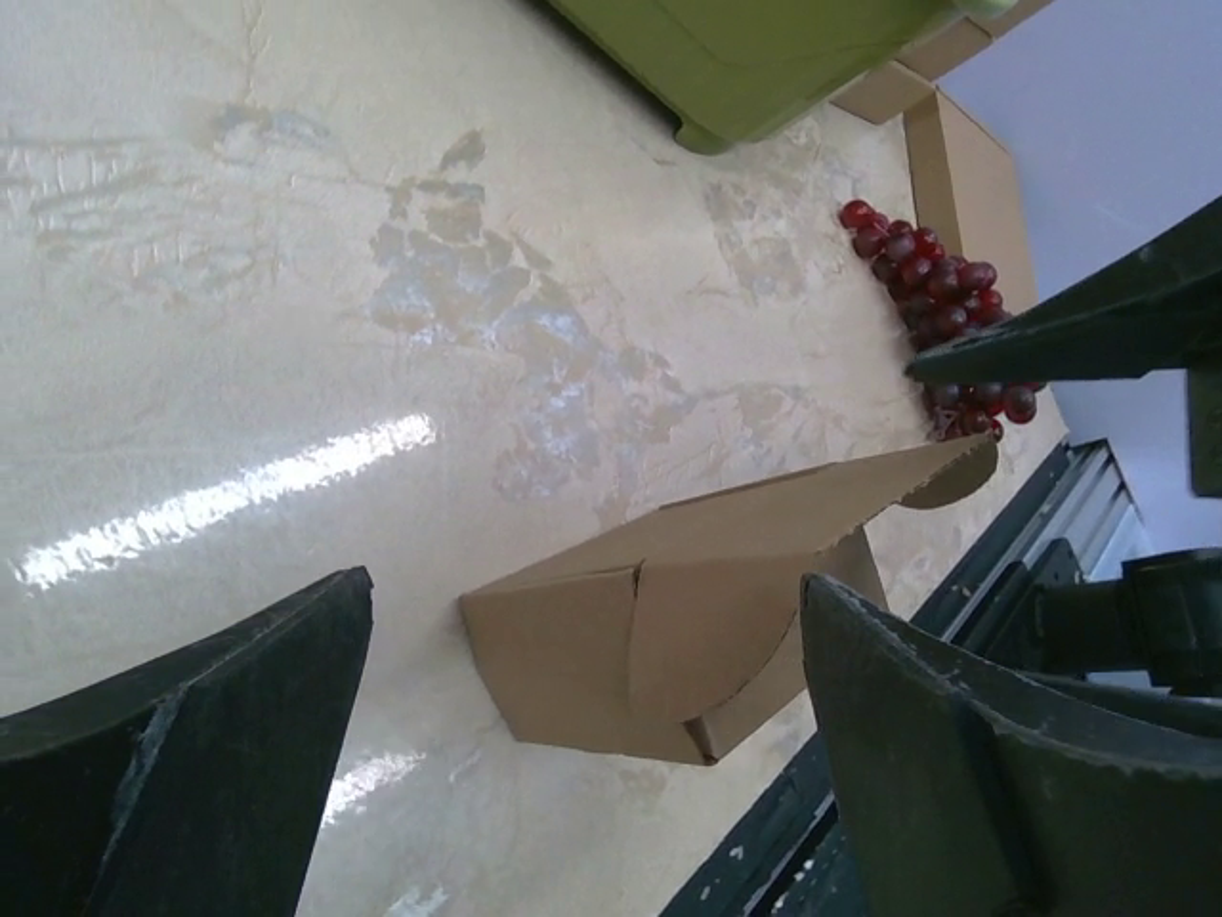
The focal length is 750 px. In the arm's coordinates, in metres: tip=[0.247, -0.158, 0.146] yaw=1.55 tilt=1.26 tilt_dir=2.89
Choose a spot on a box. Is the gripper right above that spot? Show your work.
Box: pixel (652, 640)
Where the gripper would land: (352, 647)
Offset right in the image ≈ 0.042 m
Offset up in the image ≈ -0.005 m
Image right, in the arm's axes = (cos(yaw), sin(yaw)) = (cos(1.55), sin(1.55)) = (0.021, 1.000)
Image up, in the arm's axes = (-sin(yaw), cos(yaw)) = (-1.000, 0.021)
Move = offset right · image right + offset up · image up = 0.042 · (0.021, 1.000) + (-0.005) · (-1.000, 0.021) = (0.006, 0.042) m
Target = tip + move = (0.247, -0.158) + (0.006, 0.042) = (0.253, -0.116) m
Length of the move = √(0.006² + 0.042²) = 0.042 m
Lined up (within 0.02 m)? 0.042 ≥ 0.02, so no
